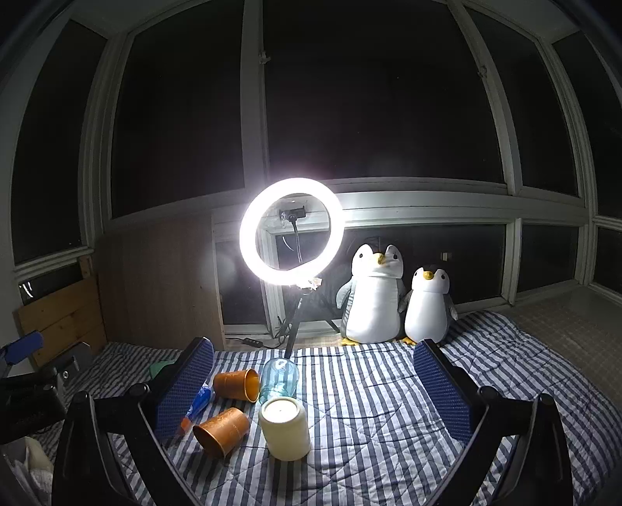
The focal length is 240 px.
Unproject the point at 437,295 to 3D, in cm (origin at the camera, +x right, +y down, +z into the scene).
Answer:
(32.6, 10.5, 55.2)

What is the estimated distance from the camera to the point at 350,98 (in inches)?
25.84

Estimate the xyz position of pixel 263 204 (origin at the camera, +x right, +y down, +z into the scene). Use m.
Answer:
(-0.100, -0.103, 0.499)

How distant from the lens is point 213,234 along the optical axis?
65.4 centimetres

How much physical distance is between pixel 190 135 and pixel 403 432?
96.7cm

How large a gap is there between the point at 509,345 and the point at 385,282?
0.39 metres

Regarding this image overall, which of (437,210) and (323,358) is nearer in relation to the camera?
(323,358)

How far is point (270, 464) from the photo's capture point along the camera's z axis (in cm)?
27.1

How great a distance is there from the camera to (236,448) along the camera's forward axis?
301 millimetres

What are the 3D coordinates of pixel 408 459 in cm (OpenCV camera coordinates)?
(15.6, 32.2, 25.0)

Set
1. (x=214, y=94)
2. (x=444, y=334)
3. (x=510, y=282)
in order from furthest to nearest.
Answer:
1. (x=510, y=282)
2. (x=214, y=94)
3. (x=444, y=334)

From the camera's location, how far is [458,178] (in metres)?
0.68

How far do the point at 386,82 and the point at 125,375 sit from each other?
1.24 m

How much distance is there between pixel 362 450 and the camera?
0.29 metres

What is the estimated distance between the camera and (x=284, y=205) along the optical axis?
637 millimetres

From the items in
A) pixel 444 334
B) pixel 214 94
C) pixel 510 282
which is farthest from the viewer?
pixel 510 282

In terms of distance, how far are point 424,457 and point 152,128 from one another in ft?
3.82

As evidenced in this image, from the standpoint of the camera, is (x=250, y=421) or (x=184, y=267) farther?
(x=184, y=267)

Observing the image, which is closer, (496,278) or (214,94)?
(214,94)

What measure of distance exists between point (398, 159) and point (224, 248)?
628mm

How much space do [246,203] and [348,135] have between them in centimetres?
37.4

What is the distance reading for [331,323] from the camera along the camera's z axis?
2.367ft

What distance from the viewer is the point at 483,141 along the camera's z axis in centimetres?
65.2
